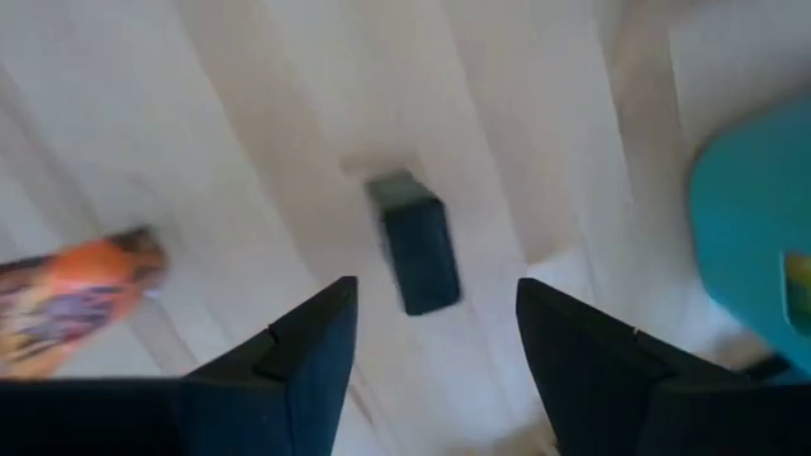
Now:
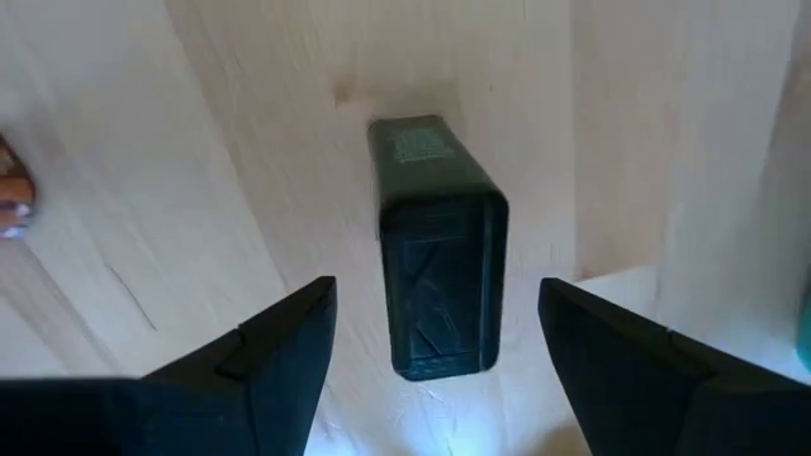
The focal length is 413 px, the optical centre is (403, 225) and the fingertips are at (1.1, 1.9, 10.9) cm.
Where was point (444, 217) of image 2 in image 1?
[413, 216]
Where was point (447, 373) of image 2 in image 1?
[434, 307]
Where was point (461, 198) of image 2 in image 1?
[419, 205]
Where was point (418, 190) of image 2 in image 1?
[398, 205]
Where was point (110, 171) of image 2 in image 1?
[213, 247]
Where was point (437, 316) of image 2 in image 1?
[420, 277]
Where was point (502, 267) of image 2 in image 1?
[450, 240]
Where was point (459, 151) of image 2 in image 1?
[419, 185]
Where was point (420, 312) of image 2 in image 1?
[409, 276]
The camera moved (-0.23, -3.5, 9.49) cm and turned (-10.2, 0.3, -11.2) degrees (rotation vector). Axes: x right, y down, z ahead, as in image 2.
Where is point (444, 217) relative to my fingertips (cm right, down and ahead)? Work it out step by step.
In image 1: (413, 216)
Lens distortion: small
Corrected for the turn = (413, 216) rotated by (10.2, -0.3, 11.2) degrees = (420, 144)
Disparity in y = 144 - 217 = -73 px
Pixels from centre = 144 - 225 = -81 px
Depth = (focal length * move down - pixels from centre * move ahead) / disparity = (413 * (-3.5) - (-81) * 9.49) / (-73) = (-1445.5 - (-768.69)) / (-73) = -676.81 / (-73) = 9.3 cm
Right of the camera = (x - centre x) * depth / focal length = (444 - 403) * 9.3 / 413 = 0.9 cm
Down from the camera = (y - centre y) * depth / focal length = (217 - 225) * 9.3 / 413 = -0.2 cm
From the fingertips = (right, down, depth) - fingertips = (0.9, -0.2, 9.3) - (1.1, 1.9, 10.9) = (-0.2, -2.1, -1.6) cm
Would closing now pinch that exact spot? no
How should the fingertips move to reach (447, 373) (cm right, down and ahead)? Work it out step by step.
In image 1: (434, 307)
Lens distortion: small
Corrected for the turn = (434, 307) rotated by (10.2, -0.3, 11.2) degrees = (422, 237)
Disparity in y = 237 - 373 = -136 px
Pixels from centre = 237 - 225 = 12 px
Depth = (focal length * move down - pixels from centre * move ahead) / disparity = (413 * (-3.5) - 12 * 9.49) / (-136) = (-1445.5 - 113.88) / (-136) = -1559.38 / (-136) = 11.5 cm
Right of the camera = (x - centre x) * depth / focal length = (447 - 403) * 11.5 / 413 = 1.2 cm
Down from the camera = (y - centre y) * depth / focal length = (373 - 225) * 11.5 / 413 = 4.1 cm
From the fingertips = (right, down, depth) - fingertips = (1.2, 4.1, 11.5) - (1.1, 1.9, 10.9) = (0.1, 2.2, 0.6) cm
Would closing now pinch that exact spot? no
